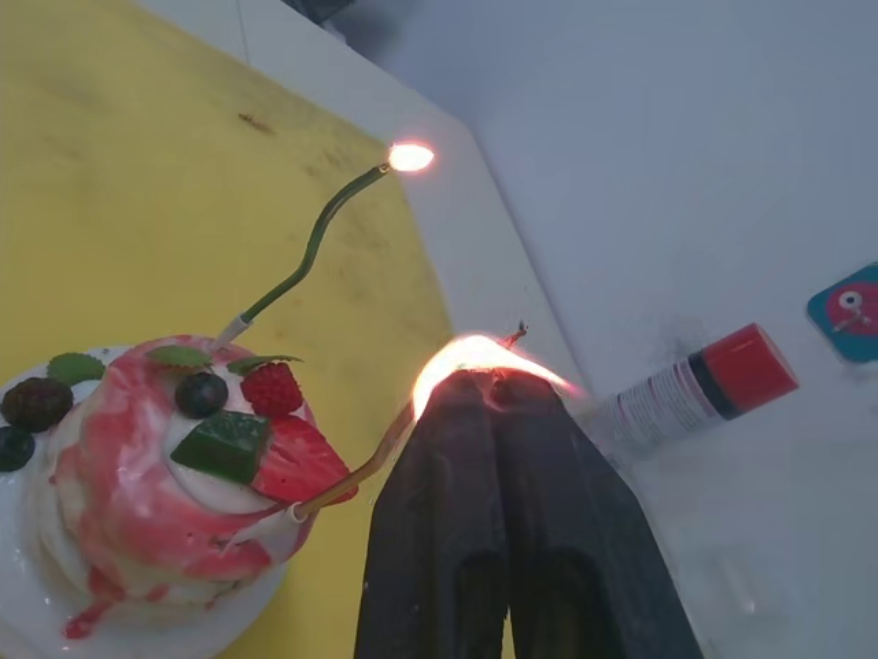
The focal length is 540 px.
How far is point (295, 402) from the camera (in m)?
0.18
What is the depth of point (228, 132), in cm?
37.7
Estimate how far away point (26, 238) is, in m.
0.23
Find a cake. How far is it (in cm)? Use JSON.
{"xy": [159, 521], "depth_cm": 14.4}
